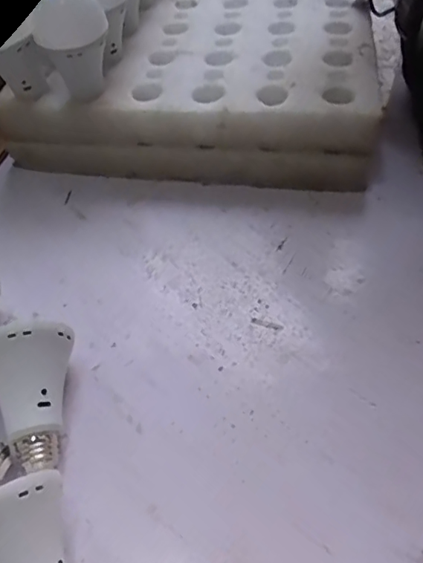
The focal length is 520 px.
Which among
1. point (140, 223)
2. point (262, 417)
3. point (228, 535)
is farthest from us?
point (140, 223)

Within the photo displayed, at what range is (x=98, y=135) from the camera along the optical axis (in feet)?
1.627

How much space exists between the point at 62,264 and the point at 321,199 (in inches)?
9.48

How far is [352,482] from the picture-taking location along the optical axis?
1.058ft

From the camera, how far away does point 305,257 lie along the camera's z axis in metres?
0.438

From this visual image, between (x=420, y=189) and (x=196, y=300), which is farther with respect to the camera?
(x=420, y=189)

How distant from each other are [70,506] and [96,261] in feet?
0.651

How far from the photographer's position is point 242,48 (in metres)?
0.531

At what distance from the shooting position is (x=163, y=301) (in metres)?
0.415

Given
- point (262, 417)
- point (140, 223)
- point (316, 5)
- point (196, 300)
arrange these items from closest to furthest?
point (262, 417) → point (196, 300) → point (140, 223) → point (316, 5)

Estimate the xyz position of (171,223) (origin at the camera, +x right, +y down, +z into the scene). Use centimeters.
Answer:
(-3.7, -5.3, 47.3)

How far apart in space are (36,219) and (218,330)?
215 millimetres

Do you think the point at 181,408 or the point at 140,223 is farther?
the point at 140,223

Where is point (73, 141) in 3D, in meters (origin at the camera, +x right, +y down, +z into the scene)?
(-0.137, -0.139, 0.505)

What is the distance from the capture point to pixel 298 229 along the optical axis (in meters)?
0.456

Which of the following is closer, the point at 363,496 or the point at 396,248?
the point at 363,496

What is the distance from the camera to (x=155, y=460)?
334 millimetres

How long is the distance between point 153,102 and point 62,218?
14.0 centimetres

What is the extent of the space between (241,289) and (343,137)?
0.163 metres

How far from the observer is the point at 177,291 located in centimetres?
42.3

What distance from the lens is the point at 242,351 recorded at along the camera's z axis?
38.5 cm

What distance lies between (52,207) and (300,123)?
0.244 meters

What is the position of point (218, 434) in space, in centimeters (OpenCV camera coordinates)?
(0.4, 9.8, 34.4)
